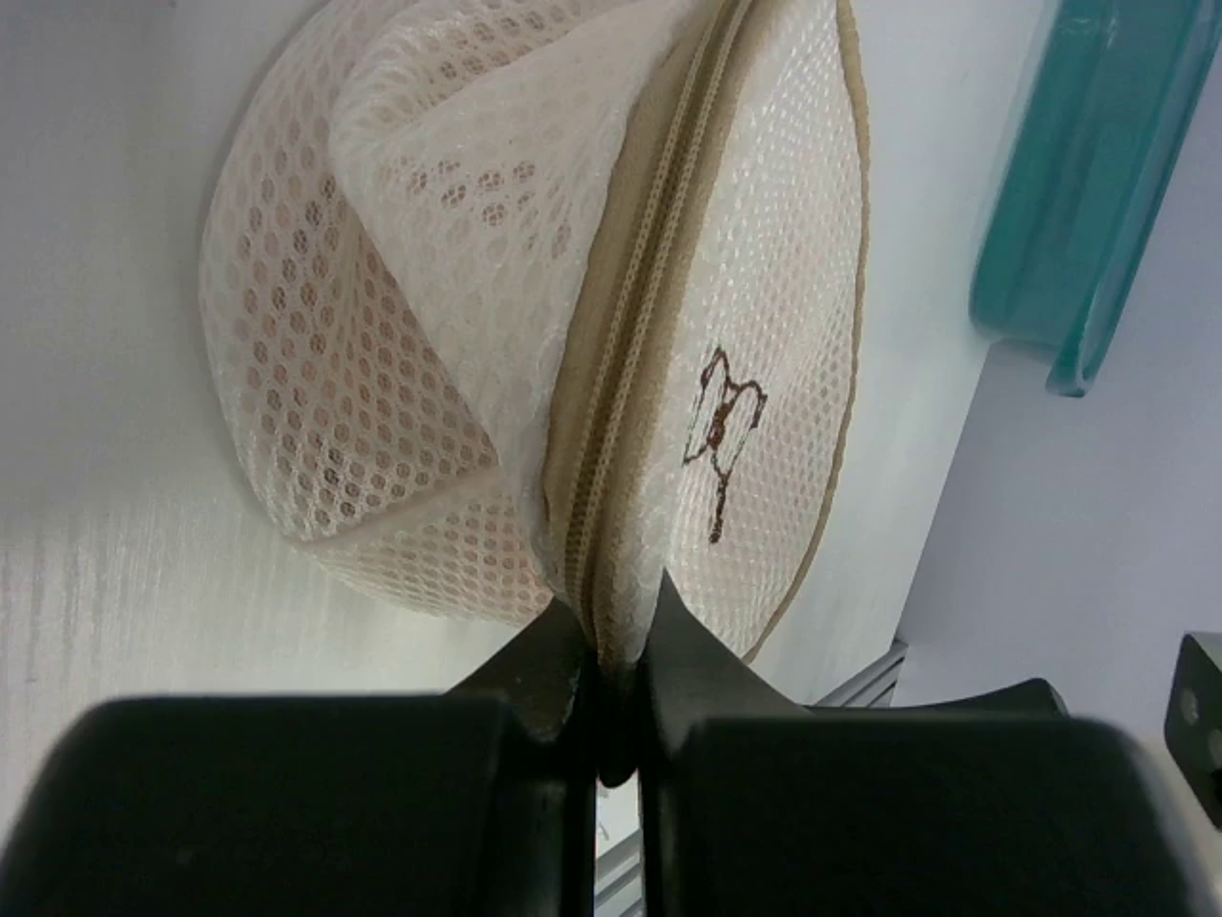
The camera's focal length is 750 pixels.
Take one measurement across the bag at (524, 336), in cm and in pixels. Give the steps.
Actual size ≈ 13.5 cm
Opposite edges: (207, 336), (858, 336)
Size in pixels = 858 - 207 = 651 px
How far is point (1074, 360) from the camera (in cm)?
51.4
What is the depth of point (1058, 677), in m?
0.708
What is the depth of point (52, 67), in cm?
11.1
